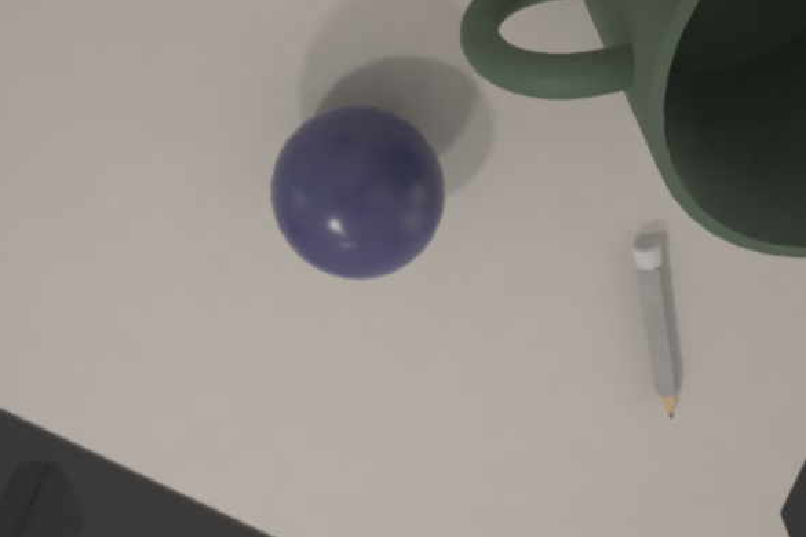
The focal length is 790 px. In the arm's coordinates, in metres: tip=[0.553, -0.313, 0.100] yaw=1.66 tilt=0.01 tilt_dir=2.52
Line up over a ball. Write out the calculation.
Ball: pixel (357, 192)
Going straight down, the gripper lands at: (427, 24)
Gap right in the picture ≈ -0.021 m
Gap up in the picture ≈ -0.030 m
Picture right, in the arm's axes = (cos(yaw), sin(yaw)) = (cos(1.66), sin(1.66)) = (-0.089, 0.996)
Picture up, in the arm's axes = (-sin(yaw), cos(yaw)) = (-0.996, -0.089)
Move = gap right × picture right + gap up × picture up = -0.021 × (-0.089, 0.996) + (-0.030) × (-0.996, -0.089) = (0.032, -0.018) m
New position = tip + move = (0.553, -0.313) + (0.032, -0.018) = (0.585, -0.331) m
Distance to move = √(0.032² + (-0.018)²) = 0.037 m
Lined up before moving (within 0.02 m)? 0.037 ≥ 0.02, so no
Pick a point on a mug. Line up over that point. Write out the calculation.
Mug: pixel (730, 90)
Going straight down, the gripper lands at: (427, 24)
Gap right in the picture ≈ 0.094 m
Gap up in the picture ≈ -0.013 m
Picture right, in the arm's axes = (cos(yaw), sin(yaw)) = (cos(1.66), sin(1.66)) = (-0.089, 0.996)
Picture up, in the arm's axes = (-sin(yaw), cos(yaw)) = (-0.996, -0.089)
Move = gap right × picture right + gap up × picture up = 0.094 × (-0.089, 0.996) + (-0.013) × (-0.996, -0.089) = (0.005, 0.095) m
New position = tip + move = (0.553, -0.313) + (0.005, 0.095) = (0.558, -0.218) m
Distance to move = √(0.005² + 0.095²) = 0.095 m
Lined up before moving (within 0.02 m)? 0.095 ≥ 0.02, so no
